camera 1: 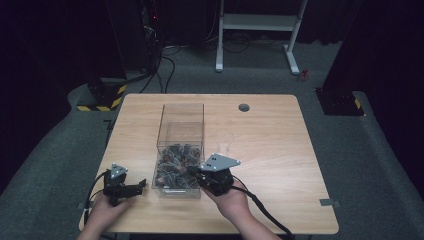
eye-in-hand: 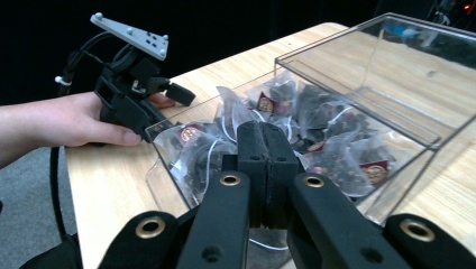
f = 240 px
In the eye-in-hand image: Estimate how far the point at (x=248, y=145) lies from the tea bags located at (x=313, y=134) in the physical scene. about 0.130 m
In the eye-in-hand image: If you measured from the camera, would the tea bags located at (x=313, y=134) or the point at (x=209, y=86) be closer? the tea bags located at (x=313, y=134)
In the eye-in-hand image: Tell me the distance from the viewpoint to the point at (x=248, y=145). about 0.094 m
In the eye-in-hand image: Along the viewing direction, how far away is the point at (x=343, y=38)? about 0.287 m
